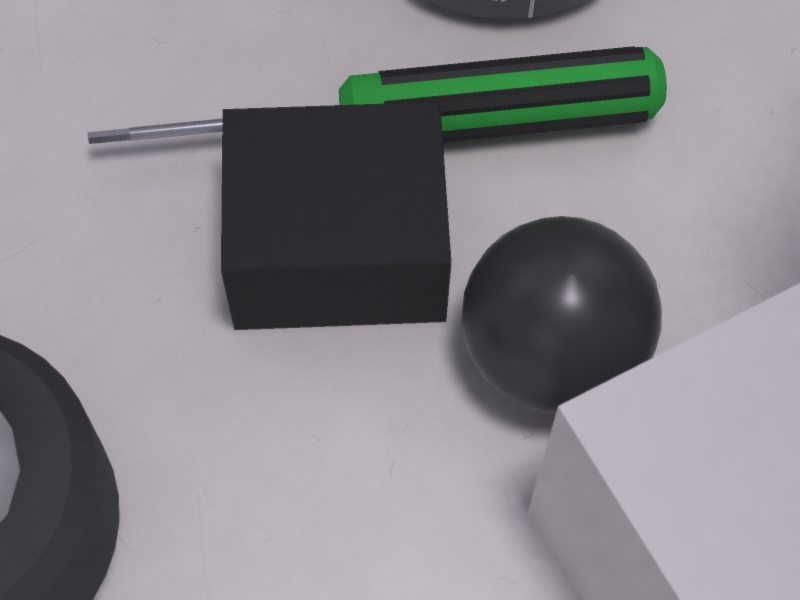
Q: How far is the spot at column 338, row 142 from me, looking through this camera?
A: 0.314 m
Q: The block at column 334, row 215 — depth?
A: 0.306 m
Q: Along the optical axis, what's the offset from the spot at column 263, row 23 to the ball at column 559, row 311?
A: -0.081 m
